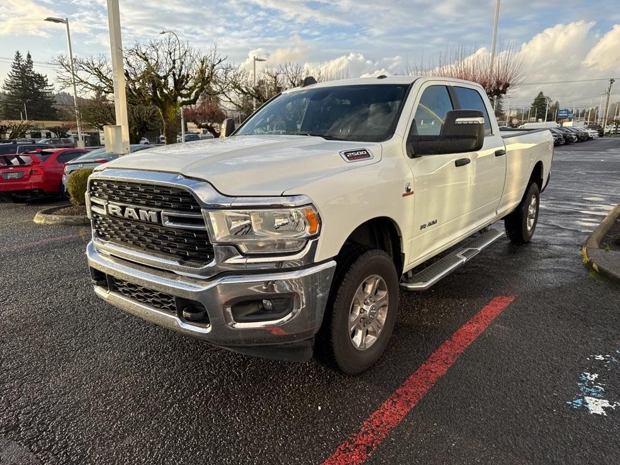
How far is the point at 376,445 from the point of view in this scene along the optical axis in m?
2.31

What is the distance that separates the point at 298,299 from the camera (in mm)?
2373

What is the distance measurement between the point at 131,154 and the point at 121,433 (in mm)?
1791

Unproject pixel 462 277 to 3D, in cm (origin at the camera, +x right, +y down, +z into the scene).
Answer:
(167, 49, 491)

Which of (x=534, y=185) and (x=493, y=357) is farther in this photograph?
(x=534, y=185)

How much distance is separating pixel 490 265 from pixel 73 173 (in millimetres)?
7668

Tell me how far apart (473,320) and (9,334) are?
12.5 ft

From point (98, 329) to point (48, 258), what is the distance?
2781 mm

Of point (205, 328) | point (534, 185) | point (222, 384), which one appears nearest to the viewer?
point (205, 328)

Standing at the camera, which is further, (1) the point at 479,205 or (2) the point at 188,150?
(1) the point at 479,205

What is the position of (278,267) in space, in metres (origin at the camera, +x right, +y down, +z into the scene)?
(-0.16, 0.18, 2.35)

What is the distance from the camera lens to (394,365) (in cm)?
309

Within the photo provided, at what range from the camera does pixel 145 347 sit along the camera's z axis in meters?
3.40

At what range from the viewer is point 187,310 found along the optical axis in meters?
2.49

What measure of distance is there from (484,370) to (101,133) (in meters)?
33.3

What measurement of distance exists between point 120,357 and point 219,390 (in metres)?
0.91

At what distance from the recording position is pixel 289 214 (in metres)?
2.33

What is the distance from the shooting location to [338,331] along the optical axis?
8.59 ft

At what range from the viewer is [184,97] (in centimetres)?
2058

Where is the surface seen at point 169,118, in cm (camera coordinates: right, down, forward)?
(-632, -511, 2016)

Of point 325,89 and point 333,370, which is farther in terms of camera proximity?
point 325,89

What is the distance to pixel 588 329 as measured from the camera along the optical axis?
3.59m

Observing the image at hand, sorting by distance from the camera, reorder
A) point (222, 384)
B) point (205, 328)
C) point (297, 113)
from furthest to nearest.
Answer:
point (297, 113), point (222, 384), point (205, 328)
